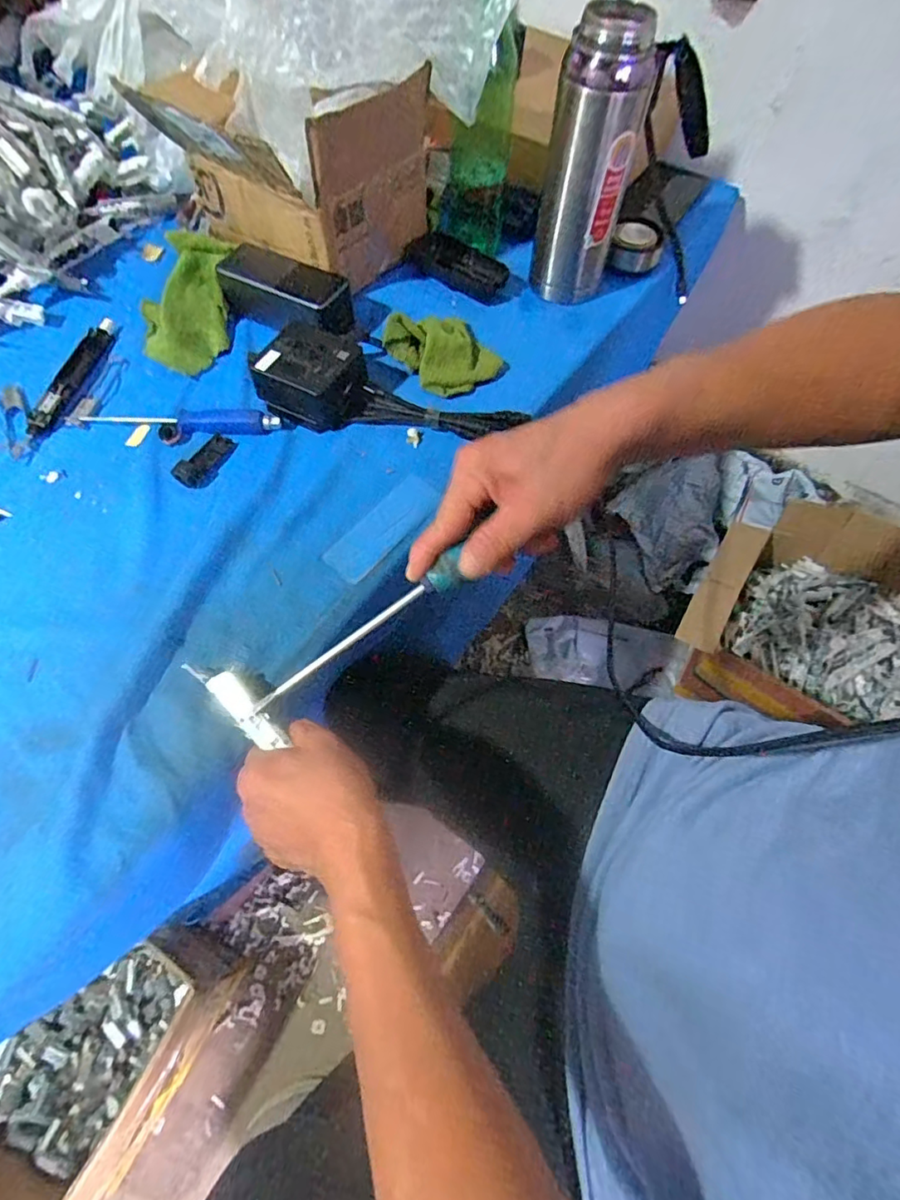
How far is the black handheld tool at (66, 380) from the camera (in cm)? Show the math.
Opposite edges: (113, 322), (32, 440)
Real span across the view ≈ 13.7 cm
Span in the image = sqrt((113 - 32)^2 + (440 - 322)^2) = 143 px
Focal length ≈ 560 px
Depth = focal length * real span / span in the image = 560 * 13.7 / 143 = 53.7 cm
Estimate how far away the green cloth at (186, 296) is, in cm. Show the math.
Opposite edges: (186, 230), (185, 375)
Real span across the view ≈ 14.8 cm
Span in the image = sqrt((186 - 185)^2 + (375 - 230)^2) = 145 px
Depth = focal length * real span / span in the image = 560 * 14.8 / 145 = 57.2 cm
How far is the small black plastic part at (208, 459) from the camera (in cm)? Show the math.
Opposite edges: (229, 438), (181, 485)
Real span across the view ≈ 5.8 cm
Span in the image = sqrt((229 - 181)^2 + (485 - 438)^2) = 67 px
Depth = focal length * real span / span in the image = 560 * 5.8 / 67 = 48.5 cm
